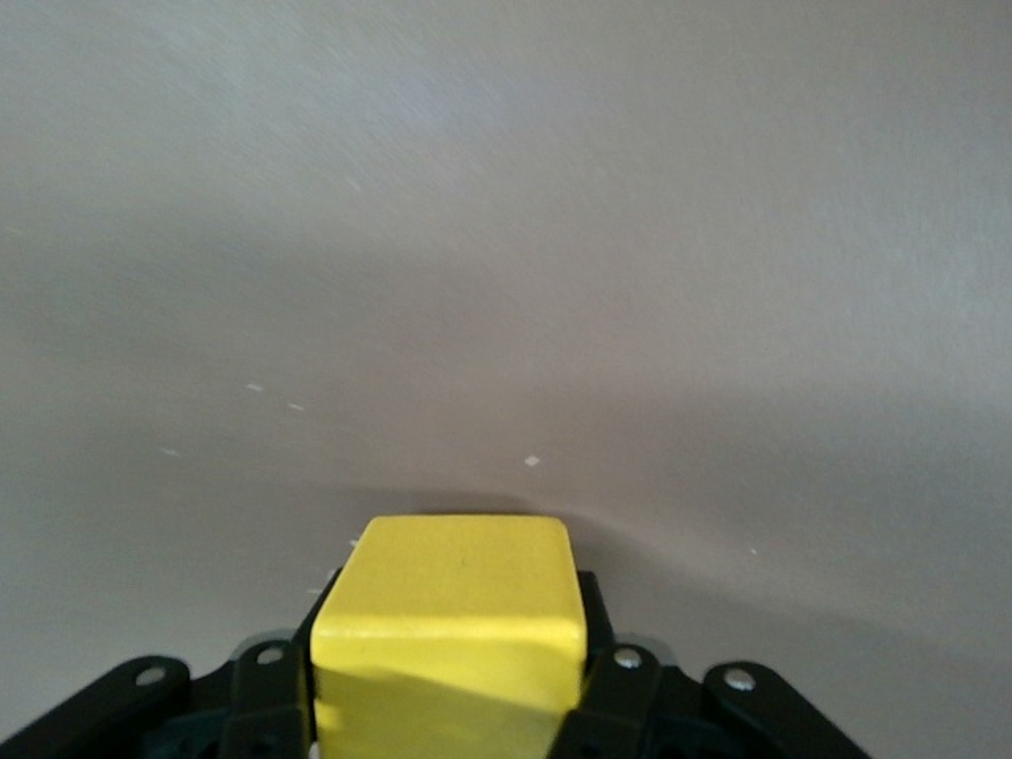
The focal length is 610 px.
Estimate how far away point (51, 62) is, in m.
0.160
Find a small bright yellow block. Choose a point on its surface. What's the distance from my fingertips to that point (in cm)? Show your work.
Where the fingertips would meet: pixel (469, 604), depth ≈ 16.4 cm
Small bright yellow block: pixel (448, 647), depth ≈ 10.9 cm
Ahead = object depth - fingertip depth = 10.9 - 16.4 = -5.5 cm
Right of the fingertips ≈ 0.0 cm
Down from the fingertips ≈ -1.2 cm
Straight-line distance = sqrt(ahead^2 + right^2 + down^2) = sqrt((-5.5)^2 + 0.0^2 + (-1.2)^2) = 5.6 cm
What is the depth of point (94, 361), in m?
0.175
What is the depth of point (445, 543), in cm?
13.9
